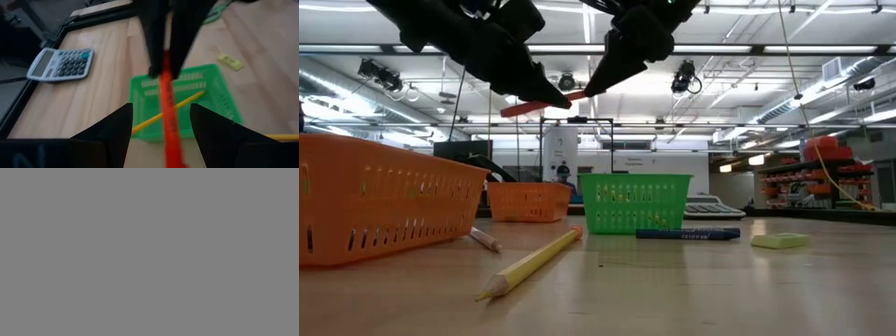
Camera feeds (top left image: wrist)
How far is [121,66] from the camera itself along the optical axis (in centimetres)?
38.4

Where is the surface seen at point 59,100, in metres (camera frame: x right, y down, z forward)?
(-0.217, 0.035, 0.357)

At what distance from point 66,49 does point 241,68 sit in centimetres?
50.5

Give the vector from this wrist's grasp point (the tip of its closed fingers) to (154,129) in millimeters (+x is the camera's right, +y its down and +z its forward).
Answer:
(-4, 58, 151)

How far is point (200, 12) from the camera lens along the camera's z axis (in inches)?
3.93

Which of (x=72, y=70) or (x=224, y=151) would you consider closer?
(x=224, y=151)

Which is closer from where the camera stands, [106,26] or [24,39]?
[106,26]

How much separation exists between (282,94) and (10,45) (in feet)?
7.780

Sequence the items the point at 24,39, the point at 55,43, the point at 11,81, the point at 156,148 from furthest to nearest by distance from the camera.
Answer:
the point at 11,81, the point at 24,39, the point at 55,43, the point at 156,148

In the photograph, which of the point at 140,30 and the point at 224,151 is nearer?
the point at 224,151

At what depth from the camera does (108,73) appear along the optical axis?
1.246 feet

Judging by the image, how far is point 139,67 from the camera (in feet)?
1.211

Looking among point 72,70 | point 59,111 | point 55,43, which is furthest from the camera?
point 55,43

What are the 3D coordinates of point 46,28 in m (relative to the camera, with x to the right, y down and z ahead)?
(-1.651, -0.905, 2.389)

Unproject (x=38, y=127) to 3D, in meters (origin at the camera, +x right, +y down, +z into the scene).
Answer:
(-0.238, 0.089, 0.320)

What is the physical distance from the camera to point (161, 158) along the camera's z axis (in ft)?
0.762

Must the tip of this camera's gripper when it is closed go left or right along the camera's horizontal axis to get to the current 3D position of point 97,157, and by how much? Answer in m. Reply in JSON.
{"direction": "left", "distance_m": 0.028}

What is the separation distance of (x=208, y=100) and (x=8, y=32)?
224.4 centimetres

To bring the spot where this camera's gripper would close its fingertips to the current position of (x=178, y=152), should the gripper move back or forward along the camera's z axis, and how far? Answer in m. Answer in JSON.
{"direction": "back", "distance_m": 0.026}

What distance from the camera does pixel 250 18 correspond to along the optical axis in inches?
15.66

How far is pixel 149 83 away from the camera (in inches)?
11.16

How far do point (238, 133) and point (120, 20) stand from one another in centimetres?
56.2

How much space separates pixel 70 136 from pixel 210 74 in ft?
0.935

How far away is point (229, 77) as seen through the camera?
29.8 cm

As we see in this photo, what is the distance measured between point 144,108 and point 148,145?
0.226ft

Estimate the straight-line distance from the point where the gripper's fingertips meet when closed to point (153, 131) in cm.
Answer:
16.2

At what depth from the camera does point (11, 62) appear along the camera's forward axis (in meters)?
2.036
